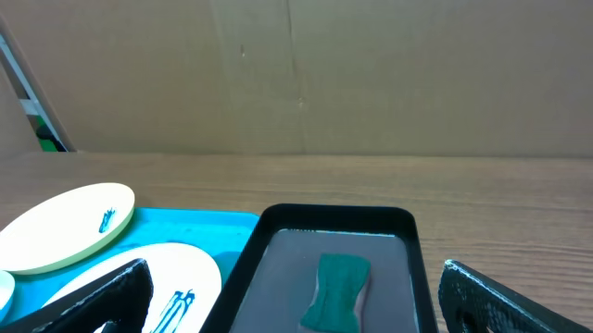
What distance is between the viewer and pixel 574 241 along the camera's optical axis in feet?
1.113

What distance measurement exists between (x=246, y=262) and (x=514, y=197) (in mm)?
389

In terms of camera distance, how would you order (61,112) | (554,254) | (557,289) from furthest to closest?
(61,112), (554,254), (557,289)

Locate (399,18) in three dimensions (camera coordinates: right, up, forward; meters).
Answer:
(0.176, 0.245, 0.495)

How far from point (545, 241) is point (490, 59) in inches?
11.80

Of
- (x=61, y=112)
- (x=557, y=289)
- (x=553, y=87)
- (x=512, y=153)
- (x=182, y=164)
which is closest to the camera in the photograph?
(x=557, y=289)

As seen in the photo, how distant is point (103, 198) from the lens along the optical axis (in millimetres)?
503

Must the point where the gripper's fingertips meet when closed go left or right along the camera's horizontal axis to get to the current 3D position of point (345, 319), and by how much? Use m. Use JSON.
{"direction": "right", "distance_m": 0.043}

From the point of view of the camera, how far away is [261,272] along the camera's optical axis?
34.3 centimetres

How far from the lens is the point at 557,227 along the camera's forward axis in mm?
364

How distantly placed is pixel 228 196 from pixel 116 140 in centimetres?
49.4

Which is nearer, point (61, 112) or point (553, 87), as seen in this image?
point (553, 87)

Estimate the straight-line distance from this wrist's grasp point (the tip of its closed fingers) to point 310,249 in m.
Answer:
0.284

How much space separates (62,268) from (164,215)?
5.56 inches

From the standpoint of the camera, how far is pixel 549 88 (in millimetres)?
481

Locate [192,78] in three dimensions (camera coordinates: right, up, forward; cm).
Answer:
(-22.0, 18.9, 64.8)

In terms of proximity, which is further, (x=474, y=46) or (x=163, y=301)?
(x=474, y=46)

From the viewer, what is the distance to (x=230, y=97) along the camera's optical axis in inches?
25.36

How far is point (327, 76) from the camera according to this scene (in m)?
0.571

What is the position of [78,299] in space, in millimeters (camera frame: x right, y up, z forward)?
(-48, -30, 66)

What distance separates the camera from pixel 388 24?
1.655 ft

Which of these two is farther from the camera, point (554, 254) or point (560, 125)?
point (560, 125)

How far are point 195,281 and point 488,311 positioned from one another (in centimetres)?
32.3

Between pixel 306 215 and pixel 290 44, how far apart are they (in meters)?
0.335

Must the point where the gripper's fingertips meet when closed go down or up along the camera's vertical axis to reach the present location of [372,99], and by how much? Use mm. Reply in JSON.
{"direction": "up", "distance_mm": 160}

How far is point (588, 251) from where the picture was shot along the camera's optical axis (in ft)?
1.068

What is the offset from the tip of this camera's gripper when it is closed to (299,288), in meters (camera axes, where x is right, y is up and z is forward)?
(0.007, -0.095, 0.221)
